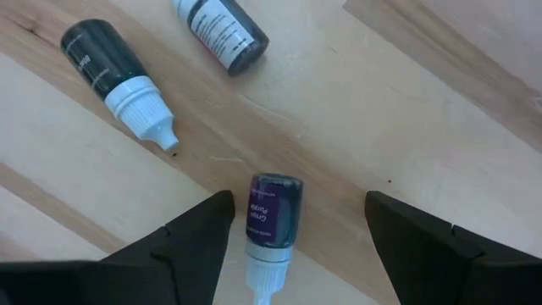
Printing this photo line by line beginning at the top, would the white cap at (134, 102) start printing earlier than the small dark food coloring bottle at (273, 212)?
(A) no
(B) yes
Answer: B
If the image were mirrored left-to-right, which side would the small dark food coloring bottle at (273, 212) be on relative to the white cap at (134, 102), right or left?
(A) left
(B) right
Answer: A
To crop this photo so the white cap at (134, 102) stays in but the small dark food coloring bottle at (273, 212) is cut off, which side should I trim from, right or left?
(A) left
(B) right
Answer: B
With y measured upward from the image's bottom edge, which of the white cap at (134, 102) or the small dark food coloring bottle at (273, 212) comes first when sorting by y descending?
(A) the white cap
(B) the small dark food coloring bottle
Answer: A
